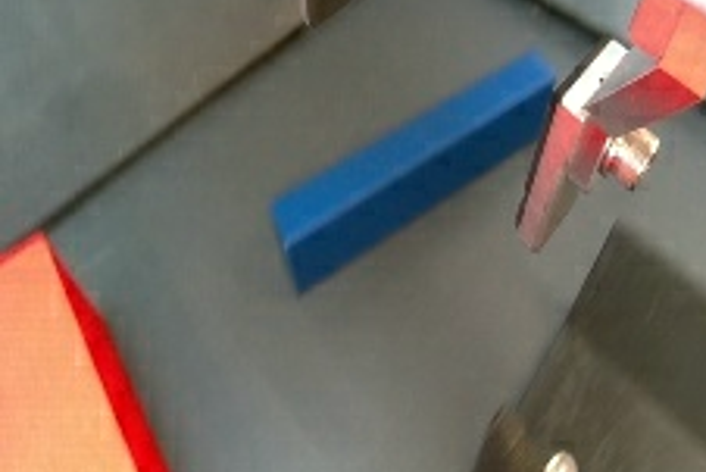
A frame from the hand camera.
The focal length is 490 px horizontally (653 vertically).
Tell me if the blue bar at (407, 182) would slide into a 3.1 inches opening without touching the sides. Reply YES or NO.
YES

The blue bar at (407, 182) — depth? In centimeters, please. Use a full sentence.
The camera sees the blue bar at (407, 182) at a depth of 22.7 centimeters.

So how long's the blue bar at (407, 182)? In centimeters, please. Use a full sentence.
Physically, the blue bar at (407, 182) is about 15.0 centimeters in length.

